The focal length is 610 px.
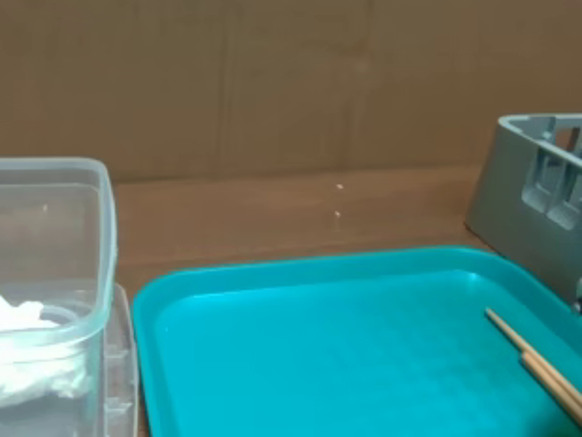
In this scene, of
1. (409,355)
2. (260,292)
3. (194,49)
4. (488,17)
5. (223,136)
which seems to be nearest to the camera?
(409,355)

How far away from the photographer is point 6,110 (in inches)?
21.61

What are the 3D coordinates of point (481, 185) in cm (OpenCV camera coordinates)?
(17.5, -3.0, 57.9)

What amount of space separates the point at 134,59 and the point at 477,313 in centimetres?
37.2

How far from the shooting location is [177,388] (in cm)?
34.9

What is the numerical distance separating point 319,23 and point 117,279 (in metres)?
0.324

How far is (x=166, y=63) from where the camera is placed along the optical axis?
0.577m

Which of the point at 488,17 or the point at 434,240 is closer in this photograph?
the point at 434,240

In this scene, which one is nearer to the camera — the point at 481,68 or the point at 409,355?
the point at 409,355

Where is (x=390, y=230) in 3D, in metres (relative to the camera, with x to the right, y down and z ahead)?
(0.091, 0.012, 0.571)

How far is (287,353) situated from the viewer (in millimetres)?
390

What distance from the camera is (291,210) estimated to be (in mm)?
589

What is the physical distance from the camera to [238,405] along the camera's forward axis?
342 mm

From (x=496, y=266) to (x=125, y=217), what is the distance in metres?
0.319

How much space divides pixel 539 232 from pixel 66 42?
0.437 metres

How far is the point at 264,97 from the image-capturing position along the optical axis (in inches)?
24.56

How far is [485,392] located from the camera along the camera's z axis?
374 mm

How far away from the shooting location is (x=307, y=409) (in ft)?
1.135

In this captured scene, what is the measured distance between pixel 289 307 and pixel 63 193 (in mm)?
172

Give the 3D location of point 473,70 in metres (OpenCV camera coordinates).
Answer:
(0.199, -0.161, 0.692)

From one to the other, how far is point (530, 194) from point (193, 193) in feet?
1.010

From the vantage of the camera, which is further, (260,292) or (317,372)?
(260,292)

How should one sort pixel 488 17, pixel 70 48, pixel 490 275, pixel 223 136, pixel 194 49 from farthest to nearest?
pixel 488 17, pixel 223 136, pixel 194 49, pixel 70 48, pixel 490 275
